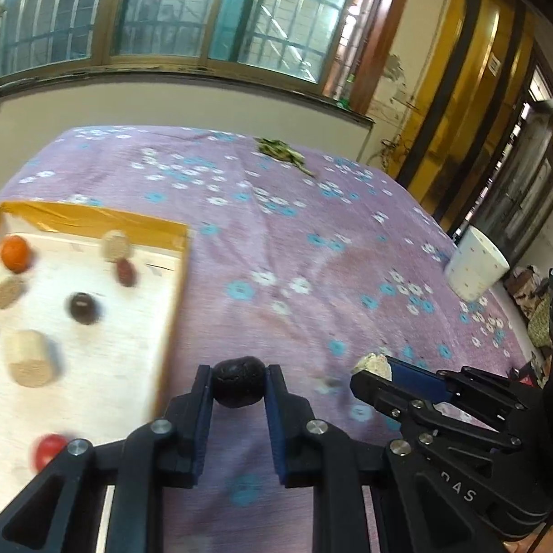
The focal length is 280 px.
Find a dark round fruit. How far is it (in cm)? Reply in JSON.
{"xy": [239, 380], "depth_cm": 11.2}
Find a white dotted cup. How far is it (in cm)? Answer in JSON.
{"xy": [475, 269], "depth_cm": 32.1}
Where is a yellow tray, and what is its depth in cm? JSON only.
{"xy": [176, 301], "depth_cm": 22.7}
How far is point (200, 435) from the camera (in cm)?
7.9
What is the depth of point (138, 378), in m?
0.18
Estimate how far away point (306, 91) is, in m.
1.07
